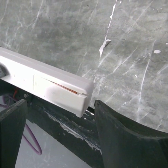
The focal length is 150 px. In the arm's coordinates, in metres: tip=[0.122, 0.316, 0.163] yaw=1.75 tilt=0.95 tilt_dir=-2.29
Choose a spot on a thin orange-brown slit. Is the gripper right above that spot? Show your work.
Thin orange-brown slit: at (65, 88)
Spot straight below the gripper: (65, 100)
Error right in the picture ≈ 0.002 m
Error up in the picture ≈ 0.014 m
Picture right, in the arm's axes = (cos(yaw), sin(yaw)) = (cos(1.75), sin(1.75)) = (-0.178, 0.984)
Picture up, in the arm's axes = (-sin(yaw), cos(yaw)) = (-0.984, -0.178)
Move = error right * picture right + error up * picture up = 0.002 * (-0.178, 0.984) + 0.014 * (-0.984, -0.178) = (-0.014, -0.001) m
Goal = tip + move = (0.122, 0.316) + (-0.014, -0.001) = (0.108, 0.315) m
Length of the move = sqrt((-0.014)^2 + (-0.001)^2) = 0.014 m
Lined up (within 0.02 m)? 0.014 < 0.02, so yes
